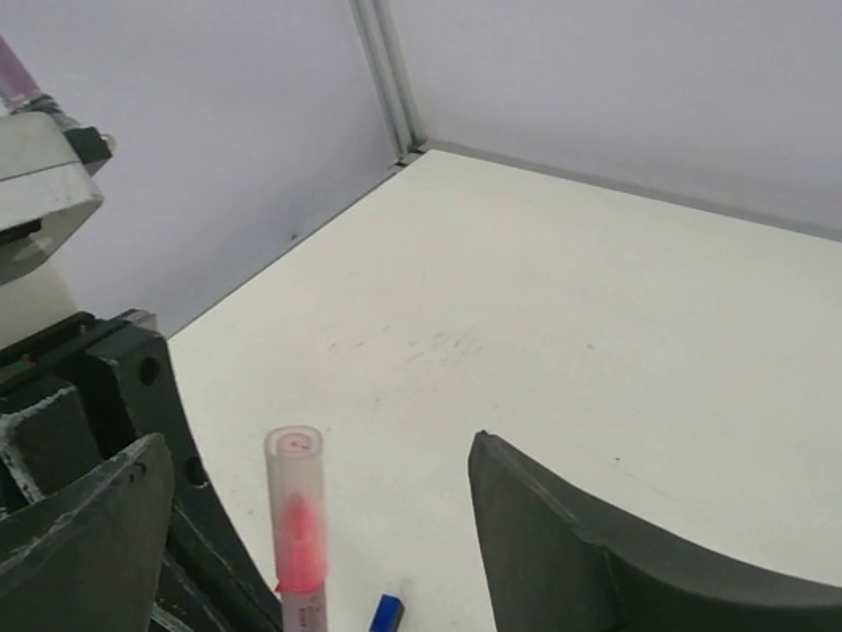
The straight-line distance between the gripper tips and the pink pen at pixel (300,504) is 1.2 cm.
